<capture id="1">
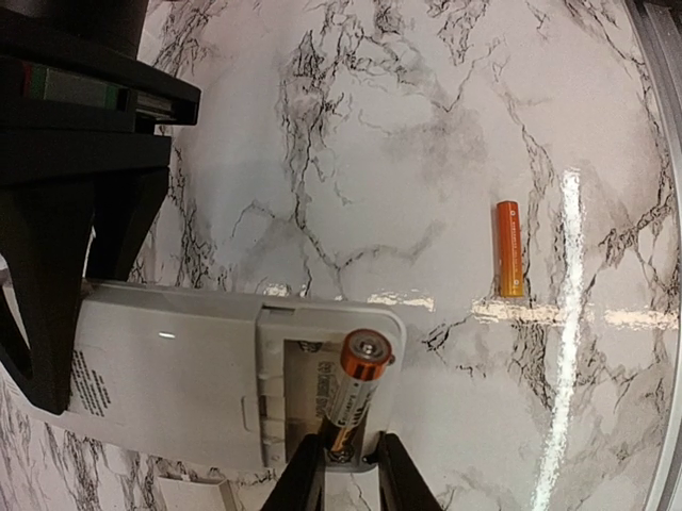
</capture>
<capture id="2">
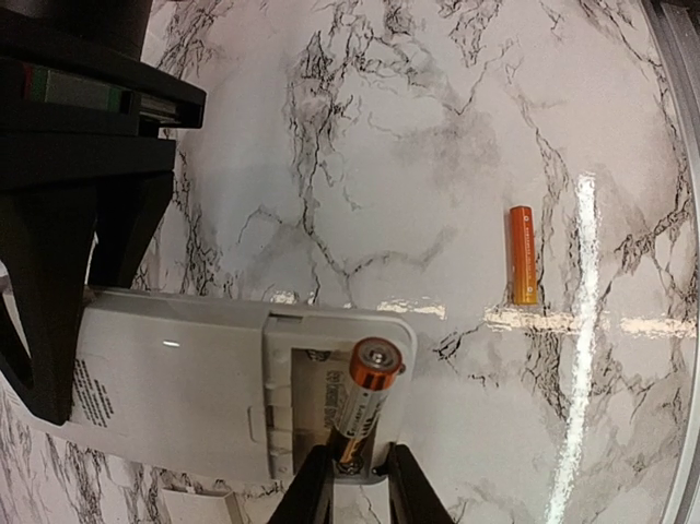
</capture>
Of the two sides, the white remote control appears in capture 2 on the left.
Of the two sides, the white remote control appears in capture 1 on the left.
